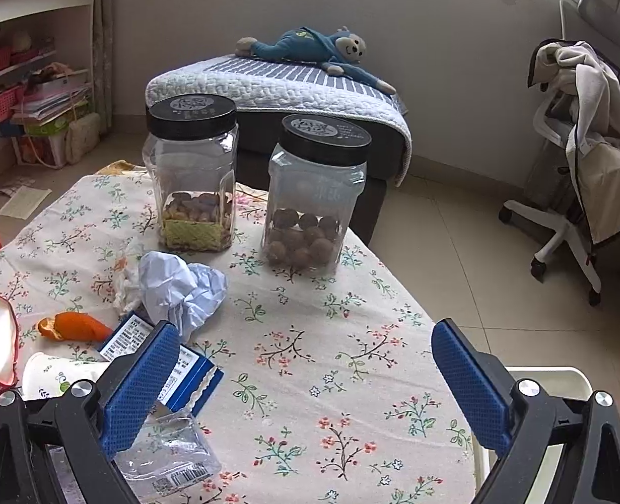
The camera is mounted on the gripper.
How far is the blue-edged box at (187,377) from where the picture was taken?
approximately 22.3 cm
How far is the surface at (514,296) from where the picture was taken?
approximately 77.1 cm
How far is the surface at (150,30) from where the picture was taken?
approximately 85.7 cm
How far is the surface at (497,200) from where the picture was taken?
approximately 121.7 cm
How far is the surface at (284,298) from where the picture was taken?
approximately 31.8 cm
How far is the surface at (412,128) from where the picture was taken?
approximately 109.4 cm
